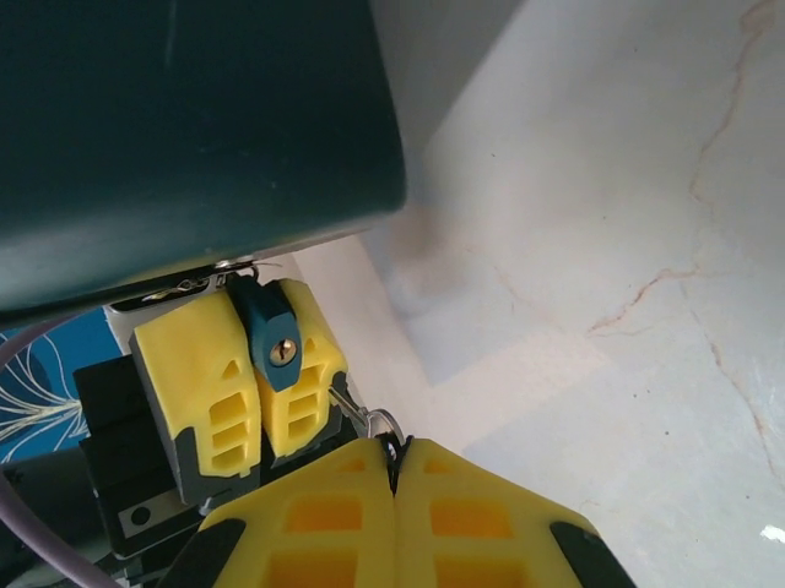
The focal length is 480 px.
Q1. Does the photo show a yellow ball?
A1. no

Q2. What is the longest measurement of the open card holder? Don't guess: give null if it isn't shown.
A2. null

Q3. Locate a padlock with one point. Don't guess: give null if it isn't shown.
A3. [266, 326]

